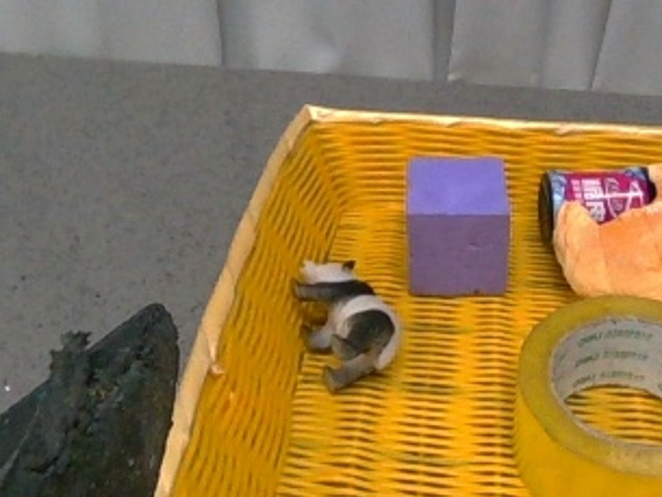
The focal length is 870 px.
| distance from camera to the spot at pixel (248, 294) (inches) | 17.2 |
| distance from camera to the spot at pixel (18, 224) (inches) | 23.0 |
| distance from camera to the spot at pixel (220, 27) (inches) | 29.3 |
